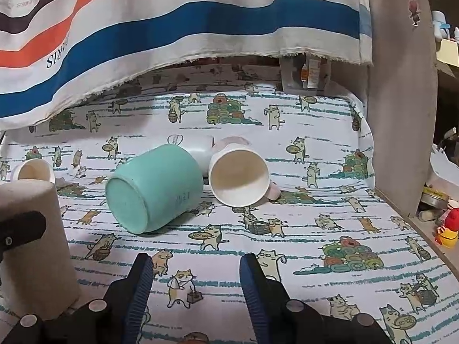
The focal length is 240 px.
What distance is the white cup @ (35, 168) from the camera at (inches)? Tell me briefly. The distance from the camera to the white cup @ (35, 168) is 15 inches.
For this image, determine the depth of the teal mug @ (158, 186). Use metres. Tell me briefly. The range from the camera to the teal mug @ (158, 186) is 0.25 metres.
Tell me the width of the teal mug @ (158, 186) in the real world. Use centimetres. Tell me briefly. The teal mug @ (158, 186) is roughly 8 centimetres across.
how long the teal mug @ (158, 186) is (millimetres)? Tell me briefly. Tip to tip, the teal mug @ (158, 186) measures about 117 millimetres.
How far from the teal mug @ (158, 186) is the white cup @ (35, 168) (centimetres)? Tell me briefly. distance from the white cup @ (35, 168) to the teal mug @ (158, 186) is roughly 29 centimetres
